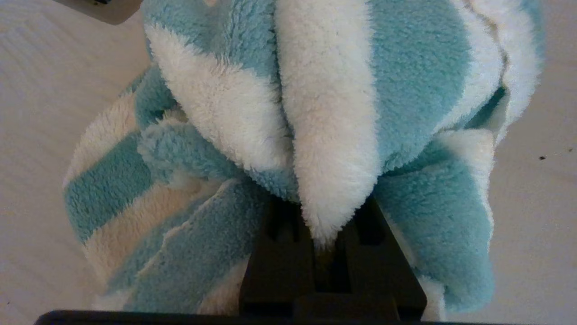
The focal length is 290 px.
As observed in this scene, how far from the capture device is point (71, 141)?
0.26 metres

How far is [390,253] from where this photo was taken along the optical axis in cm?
8.0

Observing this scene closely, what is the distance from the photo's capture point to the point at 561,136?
144 millimetres

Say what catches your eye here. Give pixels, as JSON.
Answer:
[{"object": "striped cloth", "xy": [315, 113]}]

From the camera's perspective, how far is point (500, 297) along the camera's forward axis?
0.13 metres

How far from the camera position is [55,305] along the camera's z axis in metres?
0.19

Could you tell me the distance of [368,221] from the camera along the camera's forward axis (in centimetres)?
9.4

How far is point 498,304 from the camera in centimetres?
13.0
